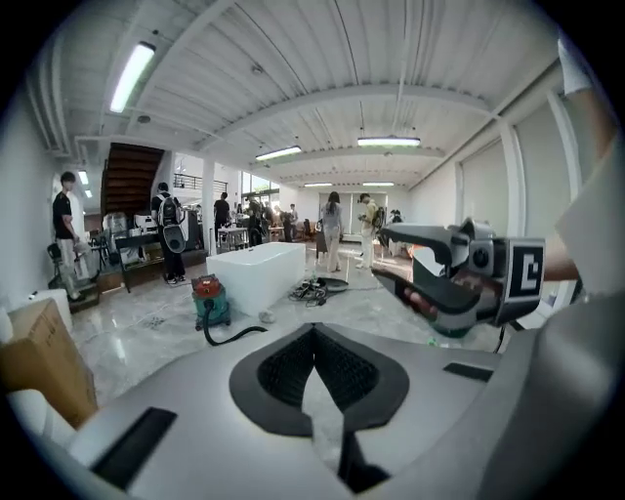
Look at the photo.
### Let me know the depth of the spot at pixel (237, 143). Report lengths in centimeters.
~280.1 centimeters

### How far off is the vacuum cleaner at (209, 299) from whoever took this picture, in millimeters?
~1130 millimeters

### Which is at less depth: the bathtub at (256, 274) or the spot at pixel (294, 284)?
the bathtub at (256, 274)

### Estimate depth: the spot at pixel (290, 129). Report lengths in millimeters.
~2488 millimeters

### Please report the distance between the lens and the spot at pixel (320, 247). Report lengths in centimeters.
~388.0 centimeters

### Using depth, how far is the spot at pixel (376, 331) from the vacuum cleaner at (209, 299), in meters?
~1.557 meters

